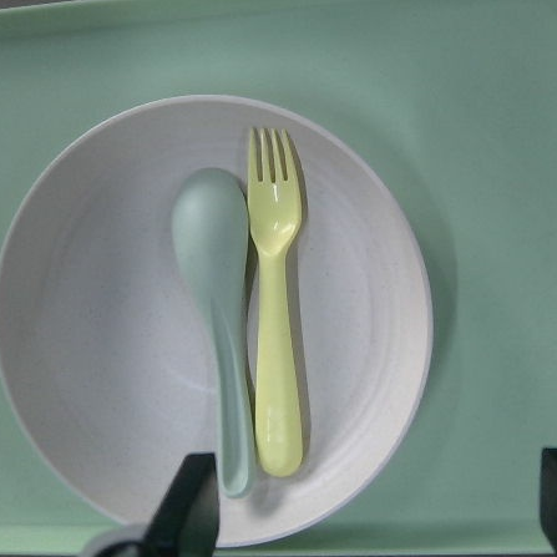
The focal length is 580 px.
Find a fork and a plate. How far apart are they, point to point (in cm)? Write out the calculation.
Fork: at (273, 182), depth ≈ 26.4 cm
Plate: at (107, 363), depth ≈ 28.0 cm
Gap across the image ≈ 11.8 cm
Depth gap = 28.0 - 26.4 = 1.6 cm
Total distance = √(gap across the image² + depth gap²) = √(11.8² + 1.6²) = 11.9 cm
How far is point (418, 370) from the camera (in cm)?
24.8
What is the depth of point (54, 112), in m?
0.285
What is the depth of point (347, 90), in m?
0.271
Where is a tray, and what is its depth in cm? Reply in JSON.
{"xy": [467, 76], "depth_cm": 26.5}
